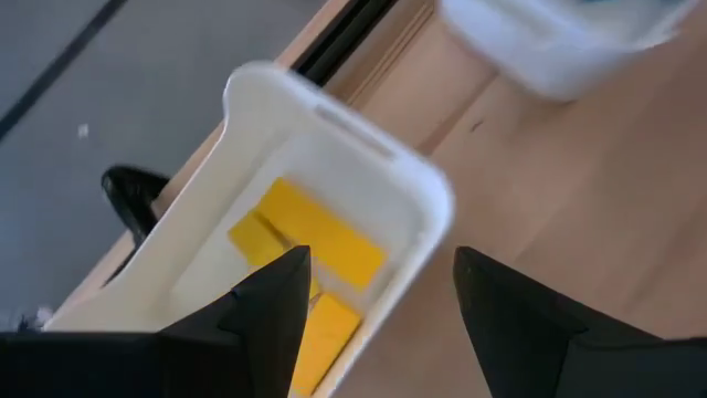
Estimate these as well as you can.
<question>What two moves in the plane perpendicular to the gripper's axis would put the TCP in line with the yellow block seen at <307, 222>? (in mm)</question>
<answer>It's 43 mm to the left and 39 mm down in the gripper's frame.</answer>
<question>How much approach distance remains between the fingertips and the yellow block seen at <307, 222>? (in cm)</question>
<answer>It's 12.5 cm.</answer>
